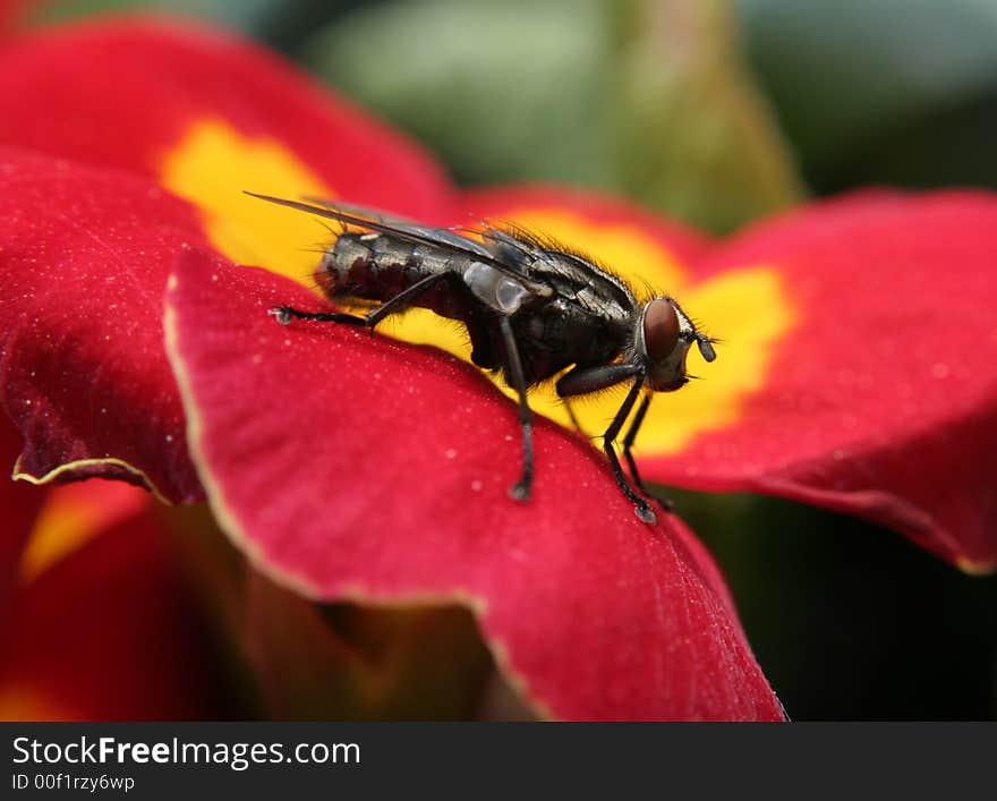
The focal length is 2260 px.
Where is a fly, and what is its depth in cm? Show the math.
Location: (514, 315)
Endpoints: (246, 193), (678, 386)
Apparent size = √((678 - 246)² + (386 - 193)²) = 473 px
True size ≈ 1.2 cm
Distance = focal length × true size / apparent size = 2260 × 1.2 / 473 = 5.7 cm
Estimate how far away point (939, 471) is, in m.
0.063
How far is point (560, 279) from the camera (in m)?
0.057
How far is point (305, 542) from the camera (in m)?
0.047
